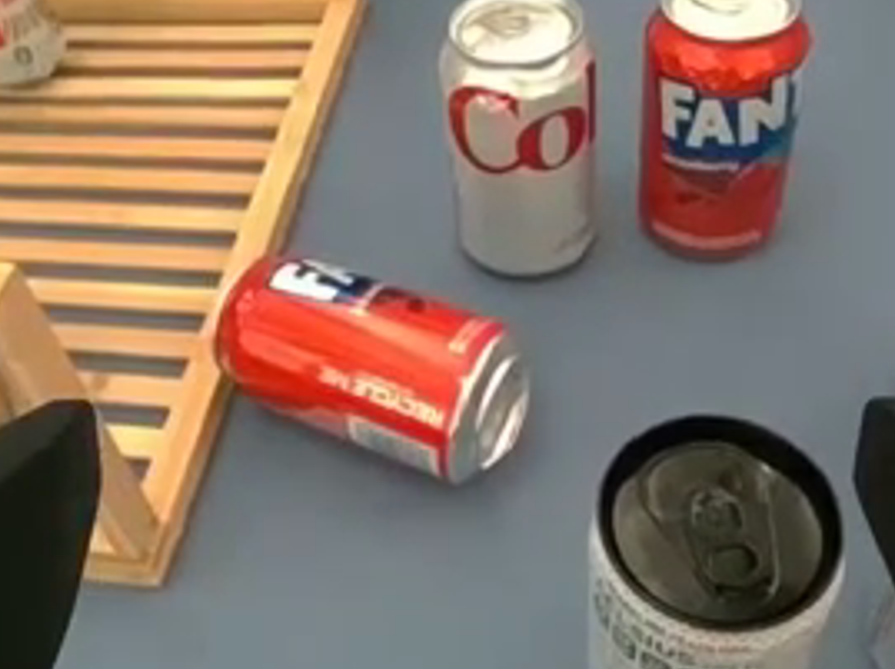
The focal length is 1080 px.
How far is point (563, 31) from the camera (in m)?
0.43
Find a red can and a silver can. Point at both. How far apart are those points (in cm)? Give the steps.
Red can: pixel (726, 38), depth ≈ 41.1 cm
Silver can: pixel (520, 64), depth ≈ 41.8 cm
Offset across the image ≈ 7.9 cm
Depth offset = 41.8 - 41.1 = 0.7 cm
Distance = √(offset across the image² + depth offset²) = √(7.9² + 0.7²) = 7.9 cm
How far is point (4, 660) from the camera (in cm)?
8.6
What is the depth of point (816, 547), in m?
0.24
